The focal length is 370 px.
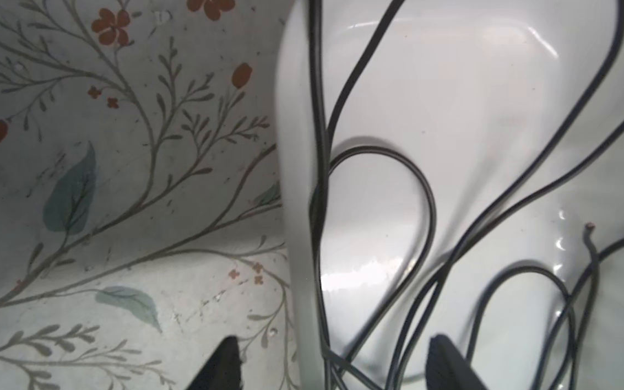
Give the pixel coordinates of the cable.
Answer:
[314,44]

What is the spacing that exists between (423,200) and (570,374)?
125mm

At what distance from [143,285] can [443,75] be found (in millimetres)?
150

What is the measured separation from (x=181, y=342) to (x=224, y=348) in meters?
0.077

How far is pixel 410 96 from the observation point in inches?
6.33

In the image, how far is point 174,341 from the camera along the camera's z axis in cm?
15.9

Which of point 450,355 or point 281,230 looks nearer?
point 450,355

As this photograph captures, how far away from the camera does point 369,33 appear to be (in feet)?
0.491

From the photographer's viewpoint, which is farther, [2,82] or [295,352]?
[295,352]

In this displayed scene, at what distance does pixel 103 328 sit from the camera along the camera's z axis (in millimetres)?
152

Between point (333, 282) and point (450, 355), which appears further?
point (333, 282)

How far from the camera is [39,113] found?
13.2 centimetres

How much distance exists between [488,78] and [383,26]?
6.5 centimetres

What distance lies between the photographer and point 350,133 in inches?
6.22

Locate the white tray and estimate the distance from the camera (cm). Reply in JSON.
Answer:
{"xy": [489, 72], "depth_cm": 16.8}

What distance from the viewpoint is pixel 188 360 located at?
162 millimetres

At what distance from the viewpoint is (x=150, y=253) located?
15.0 cm

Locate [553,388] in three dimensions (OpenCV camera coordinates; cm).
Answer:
(12.9, 9.5, 20.4)

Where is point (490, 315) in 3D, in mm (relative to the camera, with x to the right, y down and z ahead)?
(92, 57, 195)
